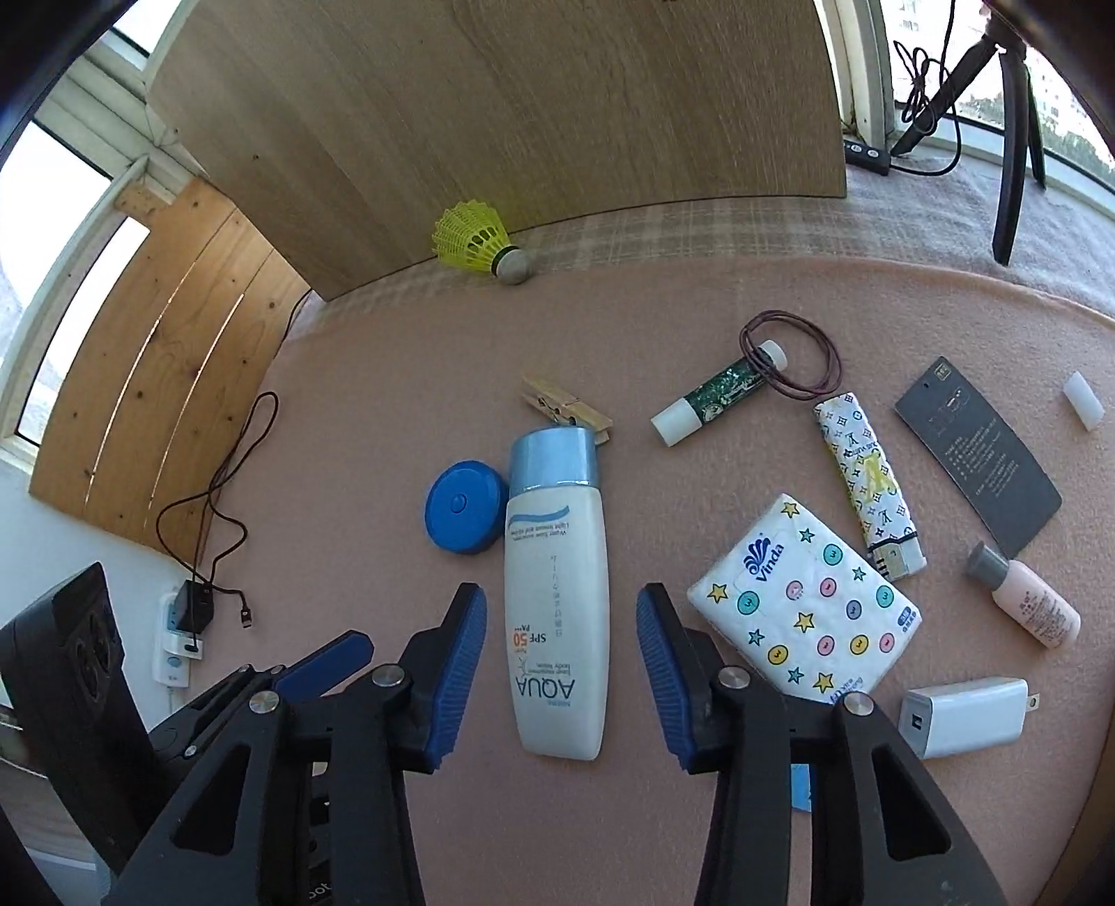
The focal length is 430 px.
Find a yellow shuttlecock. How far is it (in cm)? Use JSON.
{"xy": [481, 240], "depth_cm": 27.2}
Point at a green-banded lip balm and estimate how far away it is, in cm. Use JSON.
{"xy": [718, 393], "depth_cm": 17.7}
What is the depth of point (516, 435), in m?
0.236
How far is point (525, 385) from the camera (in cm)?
23.4
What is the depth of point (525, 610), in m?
0.170
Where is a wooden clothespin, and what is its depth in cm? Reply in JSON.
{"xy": [564, 412], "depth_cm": 21.2}
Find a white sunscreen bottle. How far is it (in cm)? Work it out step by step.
Position in the image: (555, 599)
Edge pixels: (504, 593), (609, 592)
Apparent span = sqrt((609 - 504)^2 + (593 - 592)^2) = 105 px
Physical span: about 4.4 cm
Depth = focal length * physical span / apparent span = 430 * 4.4 / 105 = 18.0 cm
